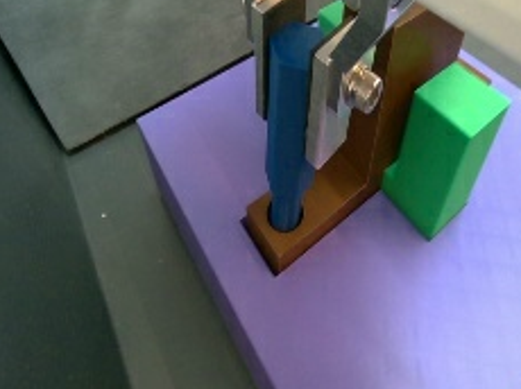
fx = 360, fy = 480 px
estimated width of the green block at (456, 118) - 1.6 inches
